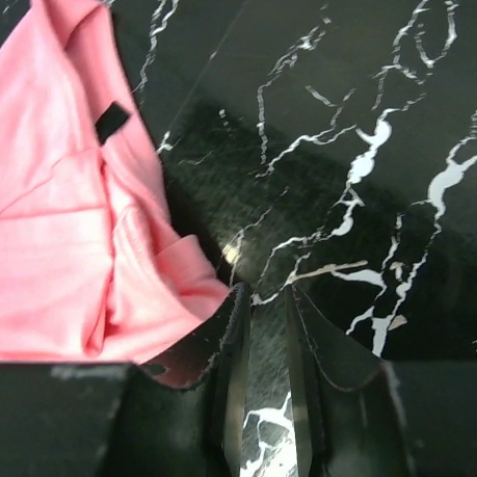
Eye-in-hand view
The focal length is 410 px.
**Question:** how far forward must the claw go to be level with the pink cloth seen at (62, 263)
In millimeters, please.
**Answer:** Looks like 49 mm.

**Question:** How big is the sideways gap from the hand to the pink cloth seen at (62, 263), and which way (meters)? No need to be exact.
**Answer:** Just about 0.11 m to the left.

